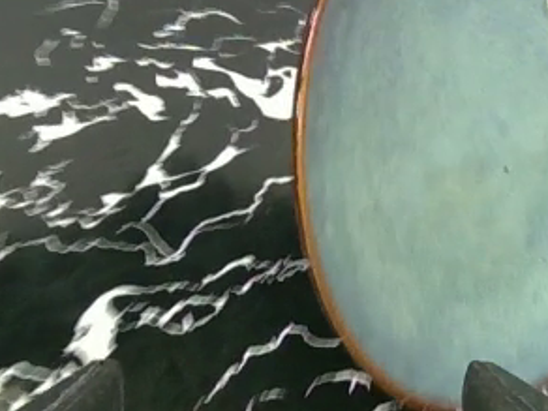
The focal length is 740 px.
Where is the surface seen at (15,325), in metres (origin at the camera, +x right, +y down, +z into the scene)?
(-0.094, 0.044, 0.267)

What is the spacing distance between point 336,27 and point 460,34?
1.93 inches

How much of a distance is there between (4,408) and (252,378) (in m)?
0.090

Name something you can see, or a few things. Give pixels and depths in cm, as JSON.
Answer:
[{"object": "plate", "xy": [498, 145], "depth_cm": 24.6}]

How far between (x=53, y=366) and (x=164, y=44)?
0.151 m

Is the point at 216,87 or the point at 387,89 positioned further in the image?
the point at 216,87

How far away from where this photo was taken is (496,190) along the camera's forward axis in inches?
9.66

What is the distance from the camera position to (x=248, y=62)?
344 millimetres

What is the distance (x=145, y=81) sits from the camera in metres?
0.326

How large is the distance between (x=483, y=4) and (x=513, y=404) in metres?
0.165

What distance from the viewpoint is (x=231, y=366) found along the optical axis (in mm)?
281

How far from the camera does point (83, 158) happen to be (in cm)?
30.3

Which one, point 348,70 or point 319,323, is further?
point 319,323

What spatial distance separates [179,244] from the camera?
0.297 metres

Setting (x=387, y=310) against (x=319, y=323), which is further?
(x=319, y=323)

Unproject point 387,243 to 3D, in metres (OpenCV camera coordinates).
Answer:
(0.034, 0.012, 0.221)

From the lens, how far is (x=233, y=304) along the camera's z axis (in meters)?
0.292

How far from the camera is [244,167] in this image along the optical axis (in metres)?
0.320
